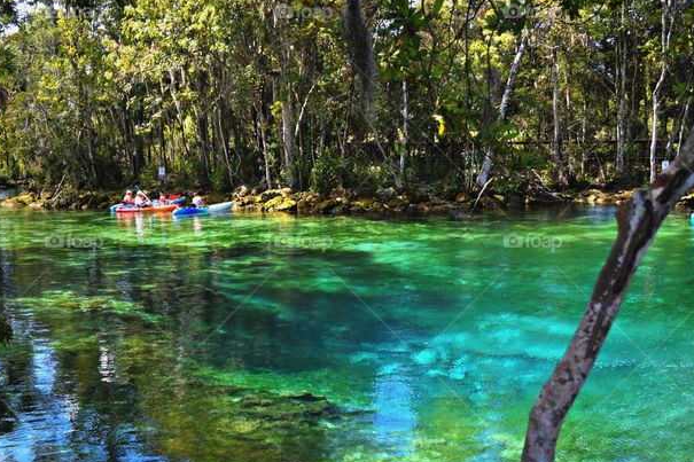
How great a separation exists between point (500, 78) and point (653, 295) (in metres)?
19.5

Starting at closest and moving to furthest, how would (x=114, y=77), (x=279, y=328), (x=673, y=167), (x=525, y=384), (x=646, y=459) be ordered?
(x=673, y=167), (x=646, y=459), (x=525, y=384), (x=279, y=328), (x=114, y=77)

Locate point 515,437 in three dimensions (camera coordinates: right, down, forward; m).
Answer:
(1.83, 2.26, 8.43)

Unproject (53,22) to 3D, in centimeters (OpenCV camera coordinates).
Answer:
(-1491, -1061, 3816)

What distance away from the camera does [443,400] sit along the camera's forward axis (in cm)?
974

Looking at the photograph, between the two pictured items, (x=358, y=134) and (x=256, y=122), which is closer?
(x=358, y=134)

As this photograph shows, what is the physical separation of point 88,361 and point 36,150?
111 ft

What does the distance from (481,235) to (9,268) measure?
14131 mm

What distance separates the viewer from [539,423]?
3103mm

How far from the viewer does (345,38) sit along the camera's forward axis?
14.8ft

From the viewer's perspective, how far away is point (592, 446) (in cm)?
828

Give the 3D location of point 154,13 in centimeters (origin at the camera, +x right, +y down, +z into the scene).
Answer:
(-844, -952, 3324)

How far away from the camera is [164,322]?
1365 centimetres

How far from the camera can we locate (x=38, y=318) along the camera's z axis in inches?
546

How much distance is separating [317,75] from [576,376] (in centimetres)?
3128

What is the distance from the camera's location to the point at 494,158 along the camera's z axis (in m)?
3.90

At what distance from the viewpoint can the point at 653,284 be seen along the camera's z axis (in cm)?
1679

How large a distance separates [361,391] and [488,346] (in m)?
3.16

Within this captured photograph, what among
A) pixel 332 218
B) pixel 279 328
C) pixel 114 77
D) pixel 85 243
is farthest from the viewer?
pixel 114 77

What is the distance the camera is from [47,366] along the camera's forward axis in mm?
10679

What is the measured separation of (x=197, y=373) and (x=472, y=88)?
761cm

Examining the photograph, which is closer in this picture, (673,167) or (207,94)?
(673,167)

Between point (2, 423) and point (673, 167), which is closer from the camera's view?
point (673, 167)
